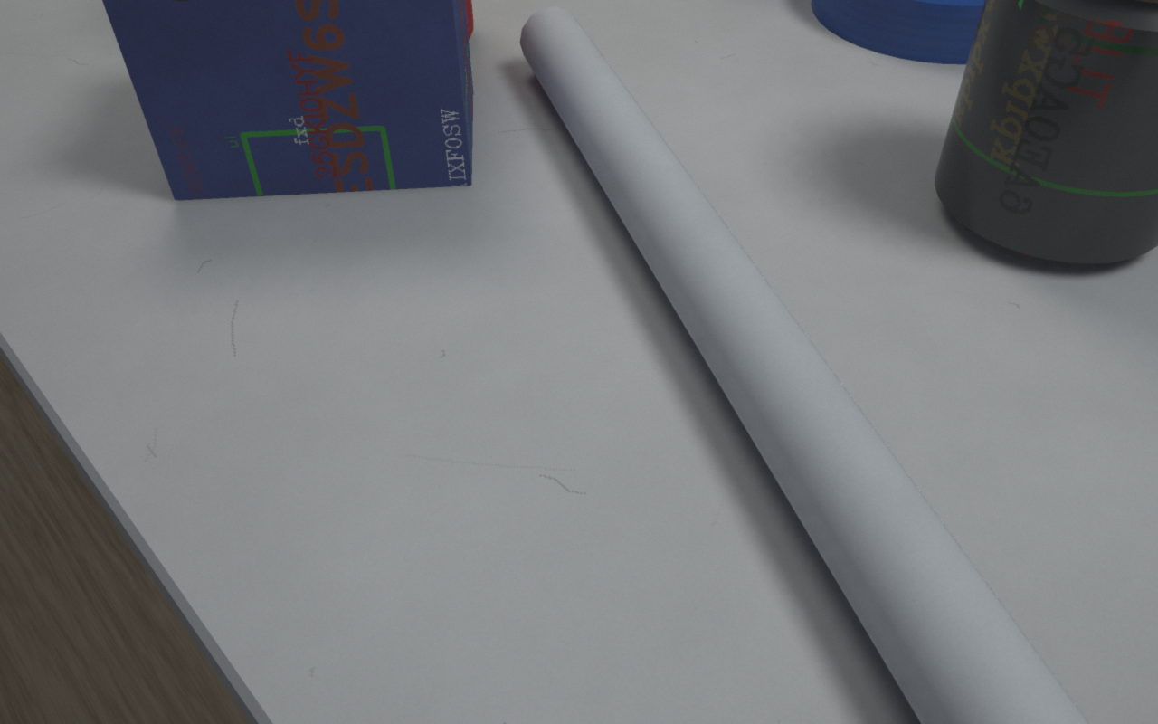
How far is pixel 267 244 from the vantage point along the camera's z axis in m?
0.30

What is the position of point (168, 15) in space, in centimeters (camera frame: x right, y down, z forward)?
(-11.9, -10.0, 27.6)

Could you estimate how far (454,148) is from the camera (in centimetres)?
31.3

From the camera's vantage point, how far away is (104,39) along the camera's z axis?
16.15 inches

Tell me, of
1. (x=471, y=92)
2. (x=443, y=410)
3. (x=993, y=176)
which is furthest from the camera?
(x=471, y=92)

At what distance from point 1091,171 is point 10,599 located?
1.27 m

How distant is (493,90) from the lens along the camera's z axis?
0.37 metres

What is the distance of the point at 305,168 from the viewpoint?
31.4 centimetres

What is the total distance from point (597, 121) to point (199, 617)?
0.19m

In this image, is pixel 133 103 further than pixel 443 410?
Yes

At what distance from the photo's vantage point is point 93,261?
296 mm

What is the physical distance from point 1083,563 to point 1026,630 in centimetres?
2.5

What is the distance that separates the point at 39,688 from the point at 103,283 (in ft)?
3.25

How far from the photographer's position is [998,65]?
26.3cm

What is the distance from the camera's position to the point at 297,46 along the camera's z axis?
0.28 meters

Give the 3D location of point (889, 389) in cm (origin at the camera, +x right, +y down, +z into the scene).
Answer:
(8.2, 0.7, 25.1)

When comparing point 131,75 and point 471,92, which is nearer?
point 131,75

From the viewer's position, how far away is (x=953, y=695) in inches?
6.57

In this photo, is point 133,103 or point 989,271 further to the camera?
point 133,103

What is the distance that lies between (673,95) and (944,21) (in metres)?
0.11

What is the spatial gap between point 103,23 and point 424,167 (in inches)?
8.21

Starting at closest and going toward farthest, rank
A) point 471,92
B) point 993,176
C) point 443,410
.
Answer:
point 443,410 < point 993,176 < point 471,92

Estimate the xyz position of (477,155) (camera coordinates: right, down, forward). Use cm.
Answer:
(-3.6, -7.3, 33.8)
